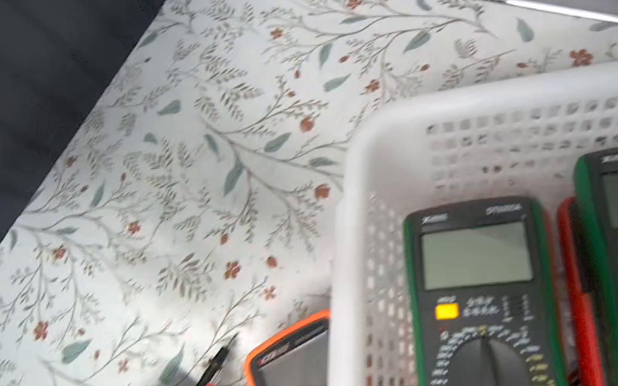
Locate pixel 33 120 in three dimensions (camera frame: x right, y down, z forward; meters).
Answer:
(-0.326, -0.077, 0.561)

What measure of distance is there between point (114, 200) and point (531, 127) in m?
0.420

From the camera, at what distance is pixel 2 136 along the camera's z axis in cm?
54.1

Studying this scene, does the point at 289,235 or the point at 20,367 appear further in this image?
the point at 20,367

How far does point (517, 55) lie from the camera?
365mm

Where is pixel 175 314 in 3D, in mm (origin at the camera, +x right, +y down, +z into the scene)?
(-119, 106, 386)

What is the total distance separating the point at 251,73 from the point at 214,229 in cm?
17.7

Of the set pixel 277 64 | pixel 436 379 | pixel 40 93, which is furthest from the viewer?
pixel 40 93

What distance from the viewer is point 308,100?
43.6 centimetres

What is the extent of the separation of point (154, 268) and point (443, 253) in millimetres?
290

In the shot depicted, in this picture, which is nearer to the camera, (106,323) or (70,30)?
(106,323)

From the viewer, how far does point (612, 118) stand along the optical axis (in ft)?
0.749

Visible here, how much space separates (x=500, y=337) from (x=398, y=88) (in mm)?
258

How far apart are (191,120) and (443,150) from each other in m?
0.311

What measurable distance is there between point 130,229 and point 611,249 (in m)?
0.431

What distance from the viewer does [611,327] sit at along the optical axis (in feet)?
0.630

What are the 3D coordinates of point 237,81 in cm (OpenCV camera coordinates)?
(-7.4, -11.4, 48.6)

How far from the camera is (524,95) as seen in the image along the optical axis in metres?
0.231

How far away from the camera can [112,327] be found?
40.6 cm

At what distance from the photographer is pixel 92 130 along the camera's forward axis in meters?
0.538

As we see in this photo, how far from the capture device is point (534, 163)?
266mm

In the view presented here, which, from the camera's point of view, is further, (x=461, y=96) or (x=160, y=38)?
(x=160, y=38)

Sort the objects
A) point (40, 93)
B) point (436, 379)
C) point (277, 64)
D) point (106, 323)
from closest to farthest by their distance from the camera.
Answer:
point (436, 379), point (106, 323), point (277, 64), point (40, 93)
